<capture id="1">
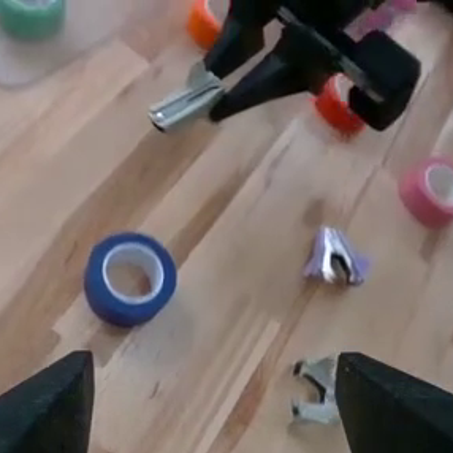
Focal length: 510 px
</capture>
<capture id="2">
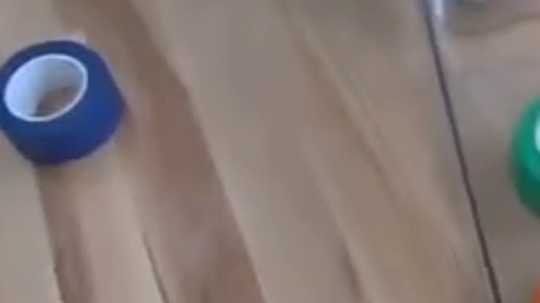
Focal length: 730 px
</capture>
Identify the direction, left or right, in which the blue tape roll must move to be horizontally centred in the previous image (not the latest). right
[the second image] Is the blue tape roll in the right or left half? left
